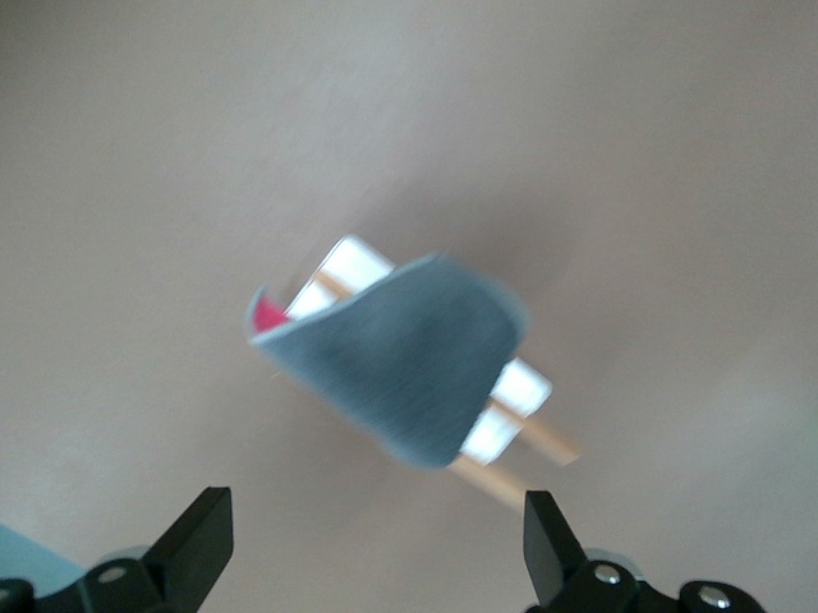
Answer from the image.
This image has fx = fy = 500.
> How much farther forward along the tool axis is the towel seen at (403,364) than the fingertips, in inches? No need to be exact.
5 inches
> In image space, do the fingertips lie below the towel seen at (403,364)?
yes
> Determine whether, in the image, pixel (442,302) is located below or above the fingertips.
above
